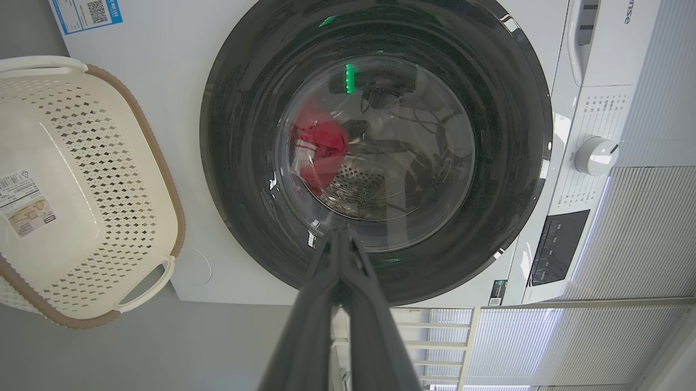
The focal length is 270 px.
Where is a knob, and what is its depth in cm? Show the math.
Pixel: (595, 156)
Opposite edges: (590, 175), (601, 137)
Apparent size = √((601 - 590)² + (175 - 137)²) = 40 px
True size ≈ 5.3 cm
Depth = focal length · true size / apparent size = 270 · 5.3 / 40 = 35.8 cm
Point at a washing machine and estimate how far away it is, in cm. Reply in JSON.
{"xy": [315, 90], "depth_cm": 37.2}
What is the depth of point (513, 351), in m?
1.533
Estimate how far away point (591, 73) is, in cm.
30.6
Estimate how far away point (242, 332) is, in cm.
84.8
